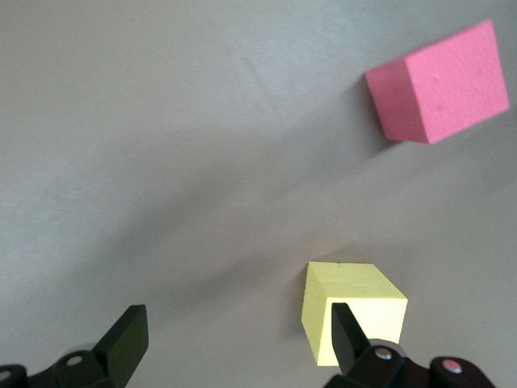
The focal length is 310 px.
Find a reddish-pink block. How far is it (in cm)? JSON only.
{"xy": [440, 82], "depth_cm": 19.9}
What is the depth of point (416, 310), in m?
0.31
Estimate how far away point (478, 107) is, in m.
0.20
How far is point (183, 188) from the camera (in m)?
0.26
